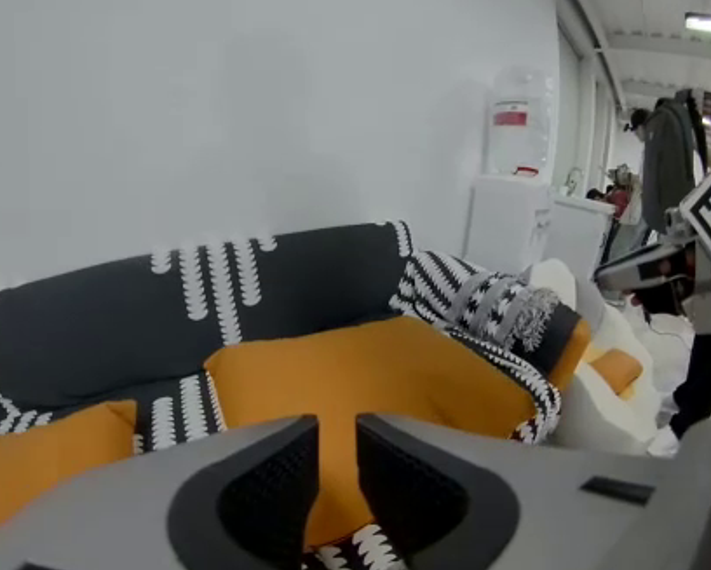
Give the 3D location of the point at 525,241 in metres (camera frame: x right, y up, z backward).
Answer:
(0.661, 0.166, -0.939)

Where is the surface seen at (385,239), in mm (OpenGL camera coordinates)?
(99, 145, -834)

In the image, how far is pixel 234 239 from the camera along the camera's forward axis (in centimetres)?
60.7

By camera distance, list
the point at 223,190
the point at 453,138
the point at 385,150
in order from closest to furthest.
the point at 223,190, the point at 385,150, the point at 453,138

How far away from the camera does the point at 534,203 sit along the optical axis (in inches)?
34.44

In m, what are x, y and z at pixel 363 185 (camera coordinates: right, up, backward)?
(0.028, 0.304, -0.775)

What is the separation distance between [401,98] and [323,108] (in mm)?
293

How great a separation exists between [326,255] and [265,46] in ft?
1.853

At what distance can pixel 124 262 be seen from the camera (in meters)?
0.452

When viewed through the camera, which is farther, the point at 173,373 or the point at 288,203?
the point at 288,203

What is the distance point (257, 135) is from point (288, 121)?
3.59 inches

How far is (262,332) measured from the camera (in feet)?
2.056

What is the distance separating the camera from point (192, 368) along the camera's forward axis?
534 millimetres

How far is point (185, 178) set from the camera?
493 millimetres

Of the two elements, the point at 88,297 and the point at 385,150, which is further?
the point at 385,150

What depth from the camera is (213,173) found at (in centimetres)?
52.6

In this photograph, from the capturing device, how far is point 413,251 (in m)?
0.893

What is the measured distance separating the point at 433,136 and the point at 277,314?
2.643 ft

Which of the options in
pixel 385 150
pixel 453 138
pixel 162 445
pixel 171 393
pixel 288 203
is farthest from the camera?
pixel 453 138

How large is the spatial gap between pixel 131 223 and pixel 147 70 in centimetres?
34.4

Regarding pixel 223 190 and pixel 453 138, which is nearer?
pixel 223 190

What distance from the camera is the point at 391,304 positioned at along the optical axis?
0.869 metres

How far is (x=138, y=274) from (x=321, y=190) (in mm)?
512
